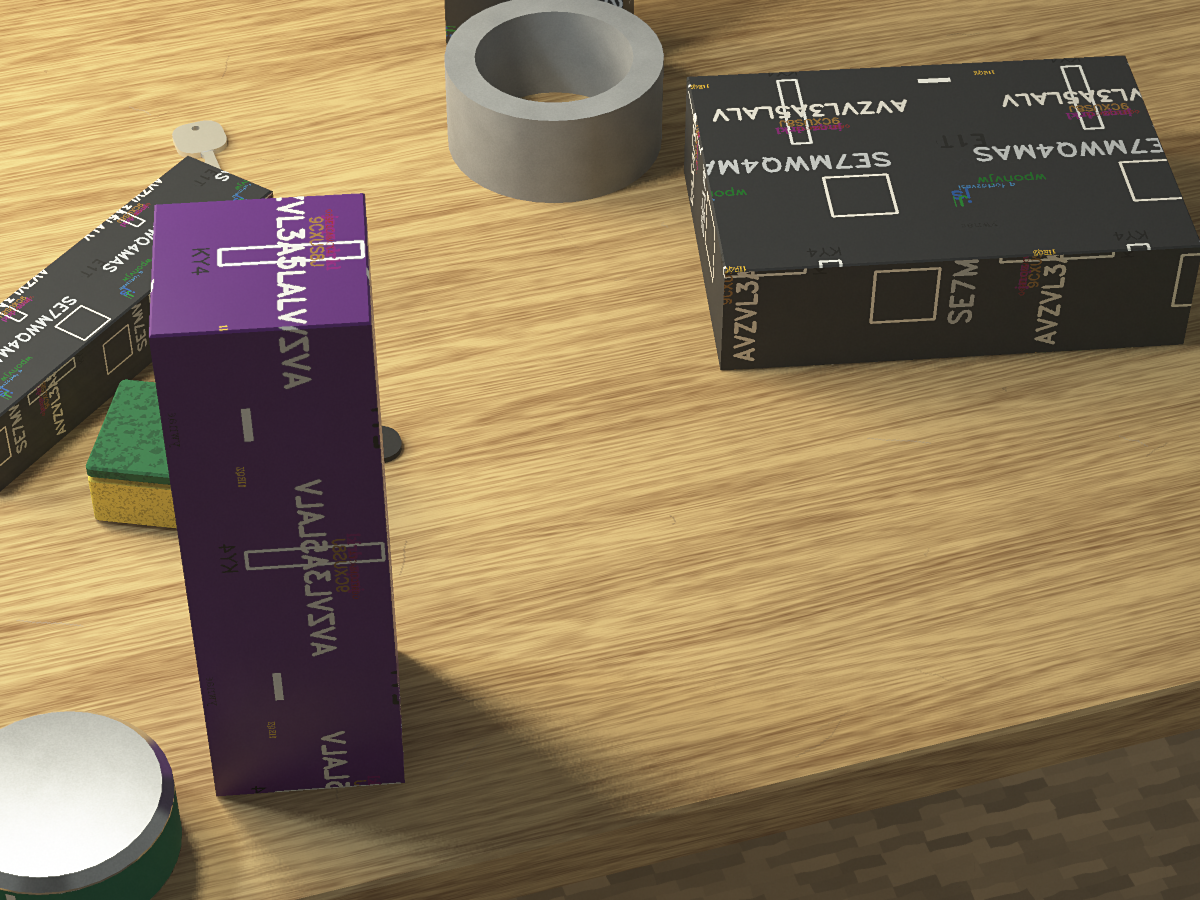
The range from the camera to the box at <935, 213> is four feet.
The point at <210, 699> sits three feet from the camera.
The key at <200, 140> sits four feet from the camera.
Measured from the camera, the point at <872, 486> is four feet away.
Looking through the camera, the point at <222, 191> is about four feet away.
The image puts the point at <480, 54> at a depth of four feet.
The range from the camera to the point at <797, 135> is four feet.
